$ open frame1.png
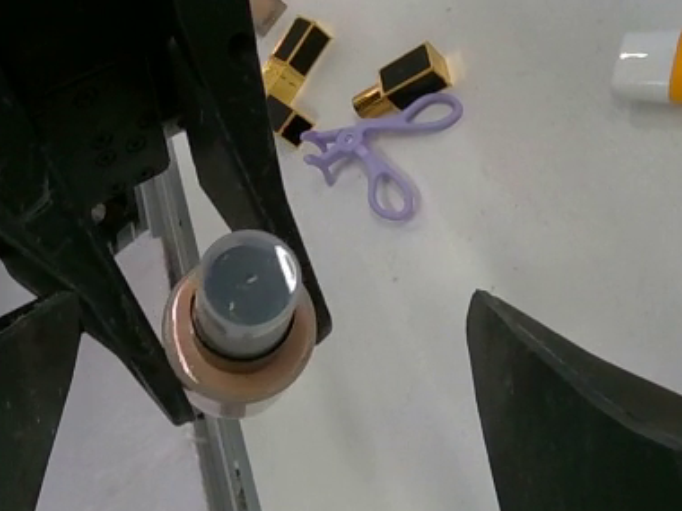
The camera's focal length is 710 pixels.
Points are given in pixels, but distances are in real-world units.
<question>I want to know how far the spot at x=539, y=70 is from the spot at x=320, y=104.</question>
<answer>Roughly 16.1 centimetres</answer>
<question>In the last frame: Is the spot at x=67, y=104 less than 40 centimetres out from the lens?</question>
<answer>Yep</answer>
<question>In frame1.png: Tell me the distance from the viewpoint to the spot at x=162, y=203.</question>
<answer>Roughly 57.5 centimetres</answer>
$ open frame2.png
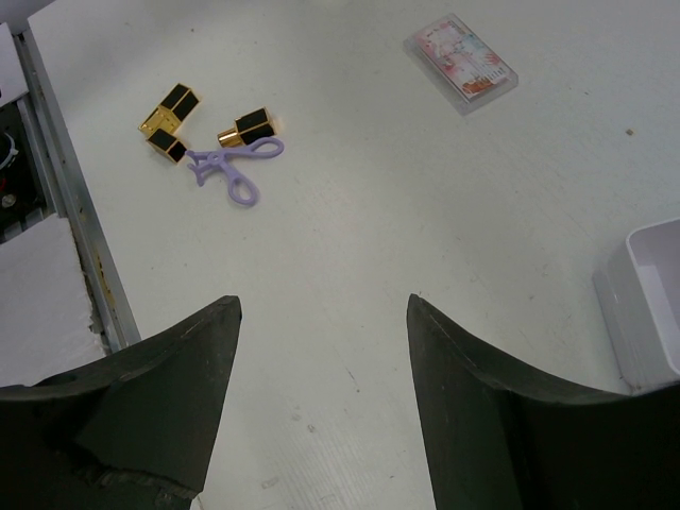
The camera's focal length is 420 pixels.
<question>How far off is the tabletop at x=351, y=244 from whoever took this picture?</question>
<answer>Roughly 38.6 centimetres</answer>
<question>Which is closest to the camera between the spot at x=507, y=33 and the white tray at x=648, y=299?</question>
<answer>The white tray at x=648, y=299</answer>
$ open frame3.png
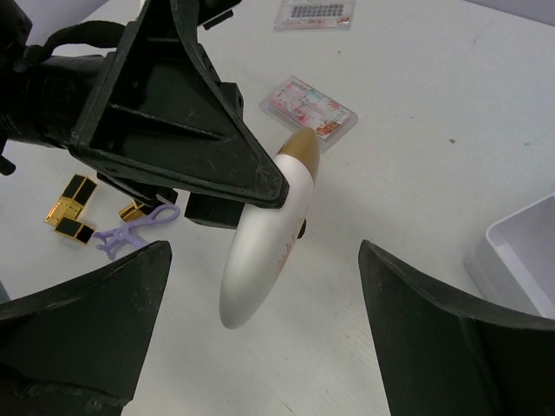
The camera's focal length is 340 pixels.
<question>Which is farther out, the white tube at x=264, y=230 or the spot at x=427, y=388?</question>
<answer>The white tube at x=264, y=230</answer>
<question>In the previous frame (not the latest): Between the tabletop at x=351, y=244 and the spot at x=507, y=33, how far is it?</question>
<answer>Roughly 28.6 centimetres</answer>
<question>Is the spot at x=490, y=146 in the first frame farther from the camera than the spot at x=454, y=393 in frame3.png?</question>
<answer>Yep</answer>
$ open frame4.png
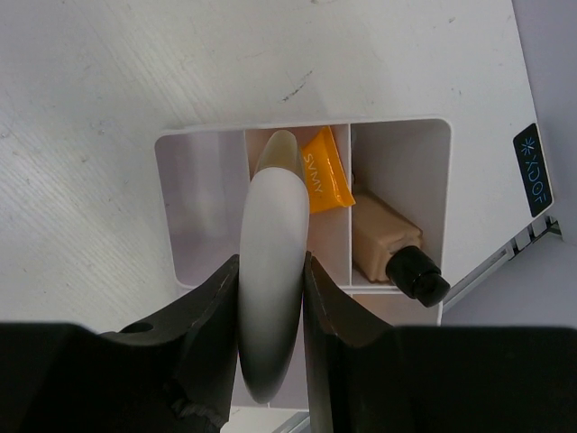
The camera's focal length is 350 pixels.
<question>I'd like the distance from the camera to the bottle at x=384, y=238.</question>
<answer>Roughly 19.7 centimetres</answer>
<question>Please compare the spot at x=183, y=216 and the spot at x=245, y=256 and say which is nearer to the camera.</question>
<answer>The spot at x=245, y=256</answer>
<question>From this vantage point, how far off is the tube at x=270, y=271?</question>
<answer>Roughly 11.4 centimetres</answer>
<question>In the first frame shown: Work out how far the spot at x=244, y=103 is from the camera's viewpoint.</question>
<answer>Roughly 17.7 centimetres</answer>
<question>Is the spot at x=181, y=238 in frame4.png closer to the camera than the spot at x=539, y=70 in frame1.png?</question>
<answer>Yep</answer>
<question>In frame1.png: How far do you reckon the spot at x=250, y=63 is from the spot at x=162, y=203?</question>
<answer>Roughly 41.9 centimetres</answer>
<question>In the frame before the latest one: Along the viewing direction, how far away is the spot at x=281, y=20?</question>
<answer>Roughly 53.4 centimetres</answer>
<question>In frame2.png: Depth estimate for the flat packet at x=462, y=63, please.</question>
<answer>Roughly 41.8 centimetres</answer>
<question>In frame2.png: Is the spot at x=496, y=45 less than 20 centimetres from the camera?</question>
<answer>Nope</answer>
